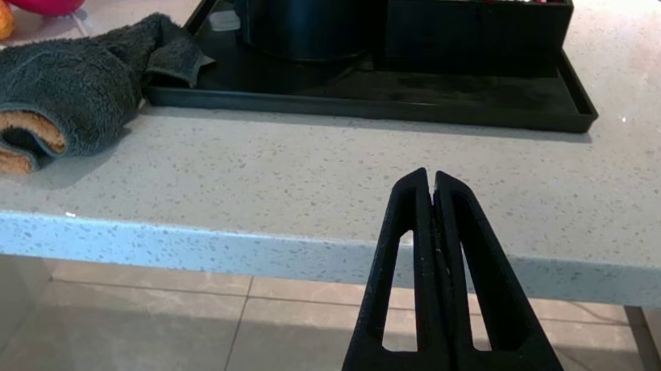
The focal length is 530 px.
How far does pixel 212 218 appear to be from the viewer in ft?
1.067

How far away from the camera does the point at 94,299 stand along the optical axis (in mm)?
1382

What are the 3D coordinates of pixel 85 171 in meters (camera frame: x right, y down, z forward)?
(-0.157, -0.009, 0.357)

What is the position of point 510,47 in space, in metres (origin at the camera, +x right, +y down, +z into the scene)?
(0.162, -0.125, 0.470)

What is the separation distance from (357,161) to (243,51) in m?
0.177

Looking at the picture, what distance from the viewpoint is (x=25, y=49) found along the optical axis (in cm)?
36.4

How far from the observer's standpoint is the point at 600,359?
119.6 centimetres

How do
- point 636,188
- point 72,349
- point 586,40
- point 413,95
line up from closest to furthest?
point 636,188 < point 413,95 < point 586,40 < point 72,349

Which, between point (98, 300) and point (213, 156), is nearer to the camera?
point (213, 156)

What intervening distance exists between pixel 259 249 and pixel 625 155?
0.940ft

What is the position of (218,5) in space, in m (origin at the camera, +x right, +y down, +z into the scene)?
(-0.108, -0.175, 0.535)

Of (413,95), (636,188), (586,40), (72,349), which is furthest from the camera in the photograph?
(72,349)

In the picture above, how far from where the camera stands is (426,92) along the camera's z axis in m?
0.447

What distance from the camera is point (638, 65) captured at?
0.507m

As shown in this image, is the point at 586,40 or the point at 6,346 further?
the point at 6,346

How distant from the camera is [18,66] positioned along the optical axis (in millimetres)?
353

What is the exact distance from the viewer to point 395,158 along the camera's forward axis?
15.05 inches

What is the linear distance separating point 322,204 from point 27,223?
17.3cm

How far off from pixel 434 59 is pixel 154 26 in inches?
9.31

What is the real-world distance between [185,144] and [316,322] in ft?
3.262

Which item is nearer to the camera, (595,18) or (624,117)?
(624,117)

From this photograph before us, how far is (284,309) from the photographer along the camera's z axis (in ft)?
4.383

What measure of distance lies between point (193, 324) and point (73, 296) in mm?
329
